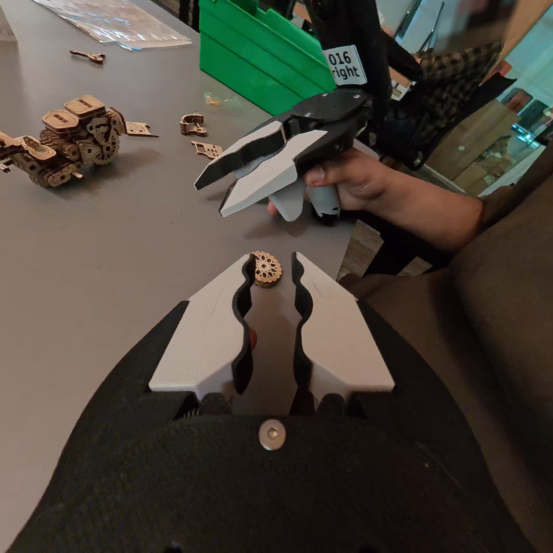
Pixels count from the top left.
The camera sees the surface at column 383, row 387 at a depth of six centimetres.
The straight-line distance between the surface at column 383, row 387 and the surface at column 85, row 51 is fifty centimetres.
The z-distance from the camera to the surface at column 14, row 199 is sixteen centimetres.
